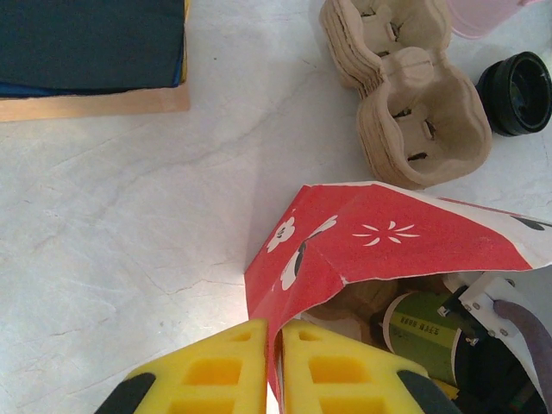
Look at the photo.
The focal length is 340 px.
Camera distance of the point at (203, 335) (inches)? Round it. 13 in
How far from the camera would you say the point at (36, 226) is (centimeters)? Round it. 31 cm
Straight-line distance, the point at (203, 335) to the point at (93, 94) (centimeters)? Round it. 24 cm
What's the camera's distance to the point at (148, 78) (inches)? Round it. 11 in
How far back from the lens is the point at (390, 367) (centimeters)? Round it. 6 cm
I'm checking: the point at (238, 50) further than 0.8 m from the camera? no
